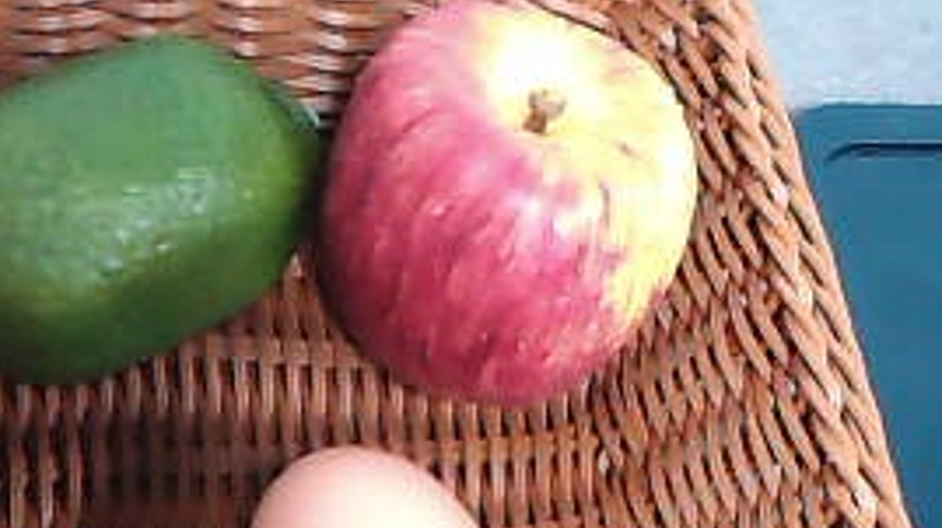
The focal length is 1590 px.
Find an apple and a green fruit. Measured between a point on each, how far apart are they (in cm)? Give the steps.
Apple: pixel (513, 159), depth: about 27.9 cm
Green fruit: pixel (103, 211), depth: about 27.2 cm
Difference in the image plane: about 7.1 cm
Depth difference = 27.9 - 27.2 = 0.7 cm
Distance = sqrt(difference in the image plane^2 + depth difference^2) = sqrt(7.1^2 + 0.7^2) = 7.1 cm
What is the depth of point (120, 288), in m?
0.278
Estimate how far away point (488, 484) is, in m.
0.331
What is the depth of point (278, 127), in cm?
29.5
